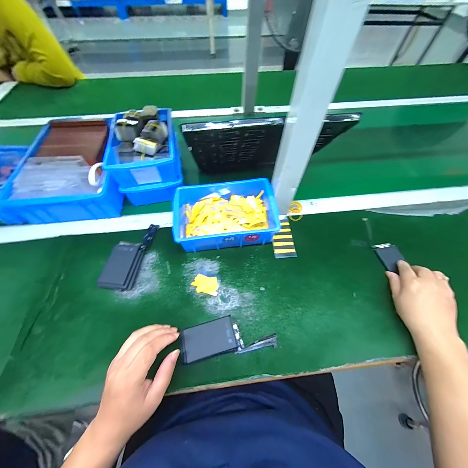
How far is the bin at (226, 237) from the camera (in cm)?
42.5
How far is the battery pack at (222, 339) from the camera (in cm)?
31.5
